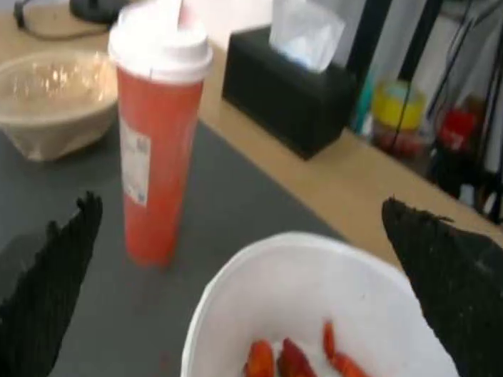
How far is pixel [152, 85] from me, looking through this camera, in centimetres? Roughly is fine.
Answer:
26 cm or so.
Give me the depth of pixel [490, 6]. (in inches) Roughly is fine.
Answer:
Maybe 69 in.
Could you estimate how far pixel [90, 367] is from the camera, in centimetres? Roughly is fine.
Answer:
I'd estimate 28 cm.
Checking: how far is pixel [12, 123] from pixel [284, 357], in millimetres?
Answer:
That's roughly 344 mm.
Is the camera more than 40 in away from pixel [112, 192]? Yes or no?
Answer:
no
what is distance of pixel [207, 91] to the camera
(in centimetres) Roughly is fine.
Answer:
About 67 cm from the camera.
